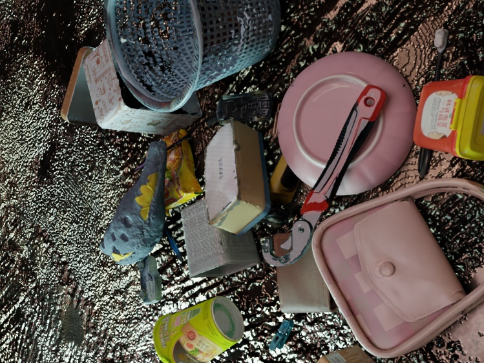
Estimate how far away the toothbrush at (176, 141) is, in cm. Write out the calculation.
Edges: (128, 172), (214, 117)
Actual size across the line of sight ~ 17.3 cm
Size in pixels = sqrt((214 - 128)**2 + (172 - 117)**2) = 102 px
Focal length ~ 590 px
Distance from the camera = focal length * actual size / size in pixels = 590 * 17.3 / 102 = 100.1 cm
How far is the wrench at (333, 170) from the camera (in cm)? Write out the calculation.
Edges: (386, 94), (270, 265)
Actual size across the line of sight ~ 27.0 cm
Size in pixels = sqrt((386 - 270)**2 + (265 - 94)**2) = 207 px
Distance from the camera = focal length * actual size / size in pixels = 590 * 27.0 / 207 = 77.0 cm
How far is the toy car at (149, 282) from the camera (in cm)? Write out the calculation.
Edges: (149, 255), (153, 303)
Actual size across the line of sight ~ 9.1 cm
Size in pixels = sqrt((153 - 149)**2 + (303 - 255)**2) = 48 px
Distance from the camera = focal length * actual size / size in pixels = 590 * 9.1 / 48 = 111.9 cm
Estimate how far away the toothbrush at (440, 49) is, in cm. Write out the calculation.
Edges: (442, 28), (423, 178)
Actual size across the line of sight ~ 18.9 cm
Size in pixels = sqrt((442 - 423)**2 + (178 - 28)**2) = 151 px
Distance from the camera = focal length * actual size / size in pixels = 590 * 18.9 / 151 = 73.8 cm
